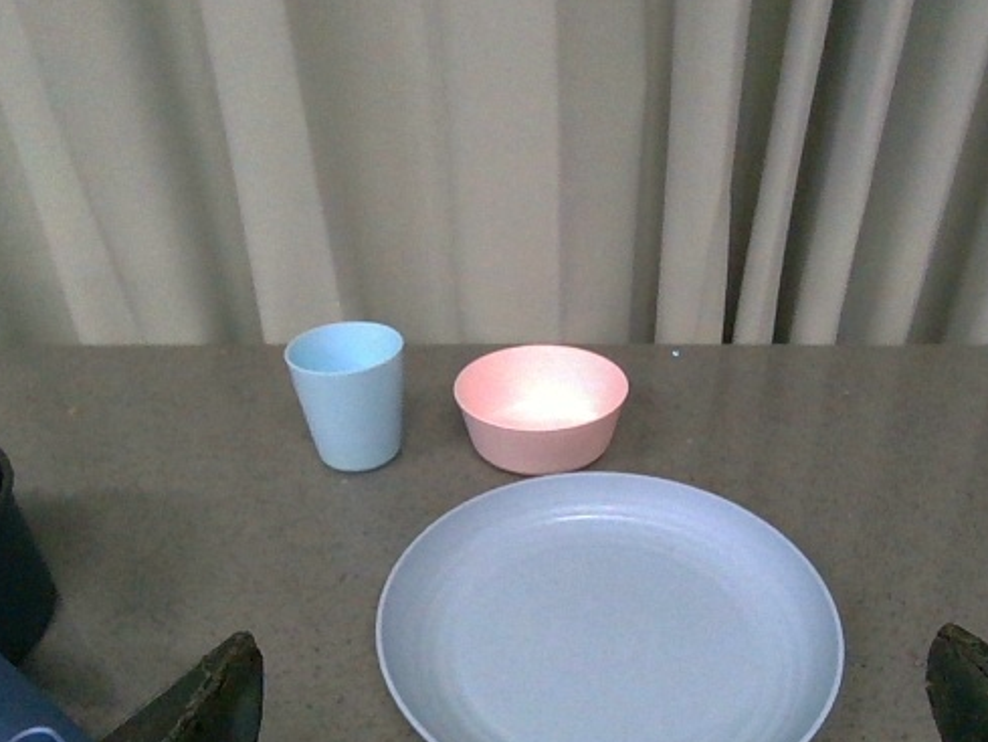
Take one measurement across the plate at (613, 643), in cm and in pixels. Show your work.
Physical span ≈ 21.8 cm
Edges: (378, 644), (841, 644)
Span in the image = 841 - 378 = 463 px
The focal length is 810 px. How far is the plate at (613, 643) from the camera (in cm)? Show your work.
Distance from the camera = focal length × physical span / span in the image = 810 × 21.8 / 463 = 38.1 cm
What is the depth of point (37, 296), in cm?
75.1
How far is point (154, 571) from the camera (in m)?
0.473
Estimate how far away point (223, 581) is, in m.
0.465
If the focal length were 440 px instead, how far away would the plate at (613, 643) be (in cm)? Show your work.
Distance from the camera = focal length × physical span / span in the image = 440 × 21.8 / 463 = 20.7 cm
